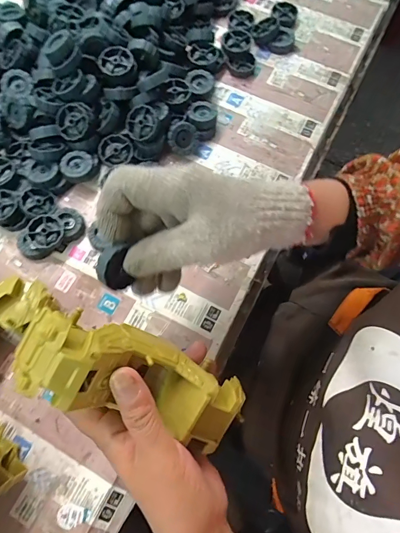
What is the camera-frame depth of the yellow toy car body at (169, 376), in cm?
25.1
